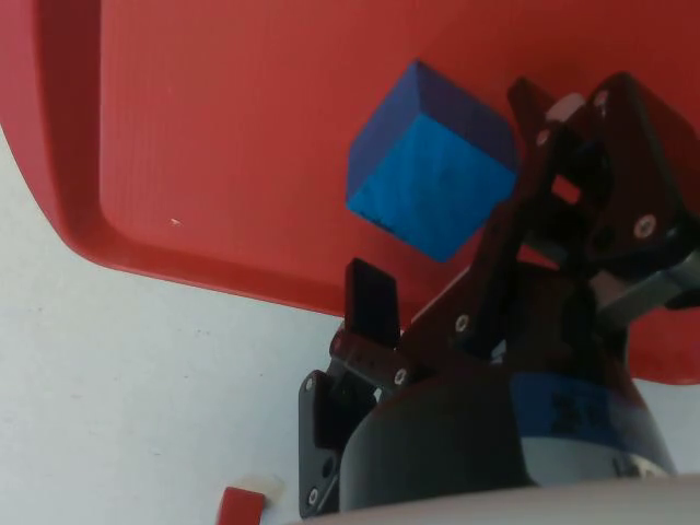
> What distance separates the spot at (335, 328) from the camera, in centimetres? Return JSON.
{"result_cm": 37.1}
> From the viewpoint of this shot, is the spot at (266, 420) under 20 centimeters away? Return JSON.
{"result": false}
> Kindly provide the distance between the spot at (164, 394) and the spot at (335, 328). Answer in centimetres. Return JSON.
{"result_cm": 12.4}
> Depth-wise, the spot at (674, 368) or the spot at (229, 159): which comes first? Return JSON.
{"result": "spot at (229, 159)"}
